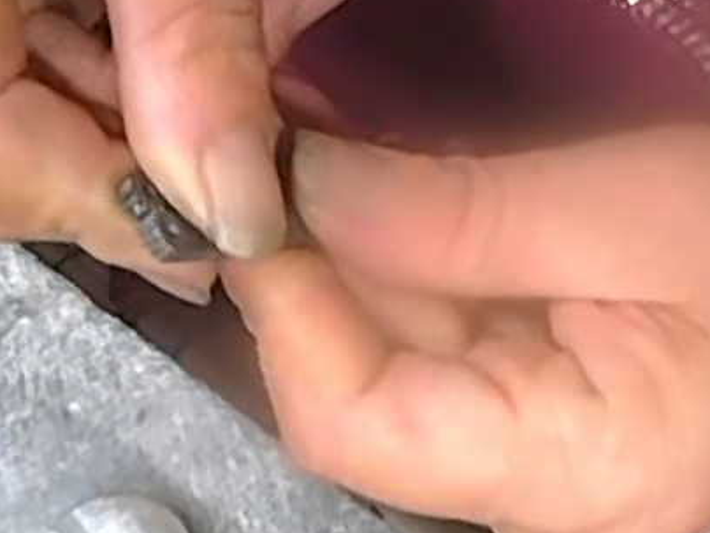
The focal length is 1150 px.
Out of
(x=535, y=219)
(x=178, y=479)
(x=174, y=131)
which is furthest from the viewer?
(x=178, y=479)

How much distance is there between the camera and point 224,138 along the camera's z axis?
0.148 m

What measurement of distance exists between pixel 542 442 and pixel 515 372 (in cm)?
1.2

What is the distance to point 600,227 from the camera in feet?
0.562

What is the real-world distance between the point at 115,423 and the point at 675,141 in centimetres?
14.2

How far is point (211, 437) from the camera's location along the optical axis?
259mm

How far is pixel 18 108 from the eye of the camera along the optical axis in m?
0.140

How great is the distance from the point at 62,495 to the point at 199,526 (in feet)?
0.104

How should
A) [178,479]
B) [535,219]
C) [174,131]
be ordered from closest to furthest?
1. [174,131]
2. [535,219]
3. [178,479]

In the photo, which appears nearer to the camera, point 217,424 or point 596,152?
point 596,152

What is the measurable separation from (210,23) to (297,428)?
2.23 inches

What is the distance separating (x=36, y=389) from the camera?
0.849ft

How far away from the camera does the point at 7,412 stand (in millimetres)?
257

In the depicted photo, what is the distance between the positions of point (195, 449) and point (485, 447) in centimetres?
11.6

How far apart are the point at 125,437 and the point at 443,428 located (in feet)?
0.393

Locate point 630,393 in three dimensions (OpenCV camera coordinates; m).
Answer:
(0.037, 0.017, 0.161)

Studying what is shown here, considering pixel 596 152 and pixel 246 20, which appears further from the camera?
pixel 596 152

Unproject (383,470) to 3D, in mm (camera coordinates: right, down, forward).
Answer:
(4, 28, 159)

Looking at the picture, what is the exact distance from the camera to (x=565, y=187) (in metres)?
0.174

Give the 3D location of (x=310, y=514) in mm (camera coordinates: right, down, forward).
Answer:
(-10, 55, 256)

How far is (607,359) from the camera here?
0.166m

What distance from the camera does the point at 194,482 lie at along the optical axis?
25.6cm

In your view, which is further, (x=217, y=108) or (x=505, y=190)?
(x=505, y=190)
